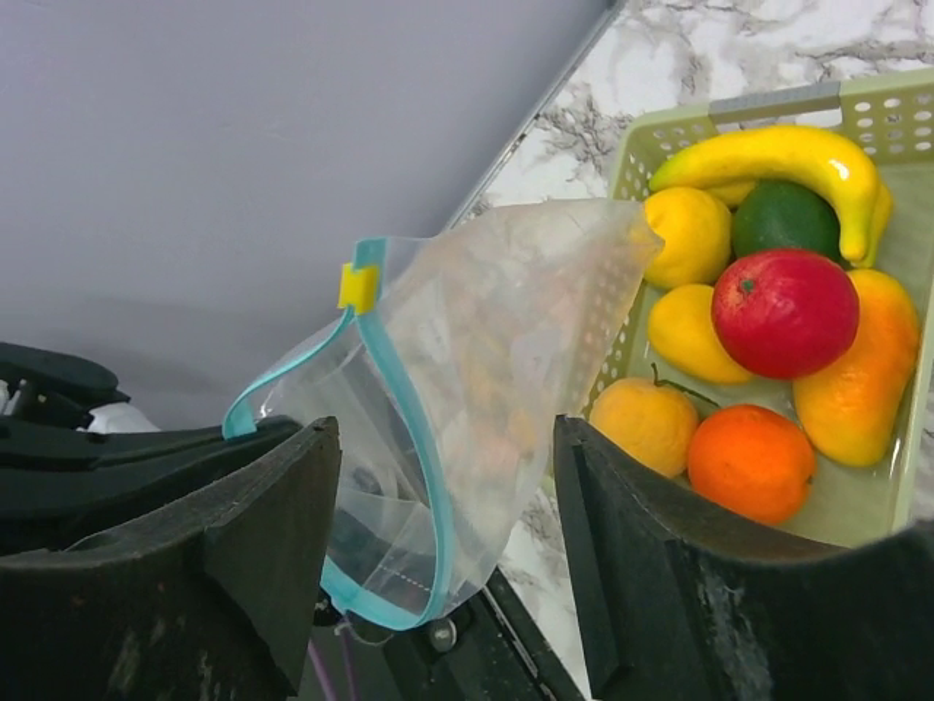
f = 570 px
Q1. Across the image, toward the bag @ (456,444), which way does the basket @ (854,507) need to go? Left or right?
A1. left

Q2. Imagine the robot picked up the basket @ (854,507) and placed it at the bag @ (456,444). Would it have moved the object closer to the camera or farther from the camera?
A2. closer

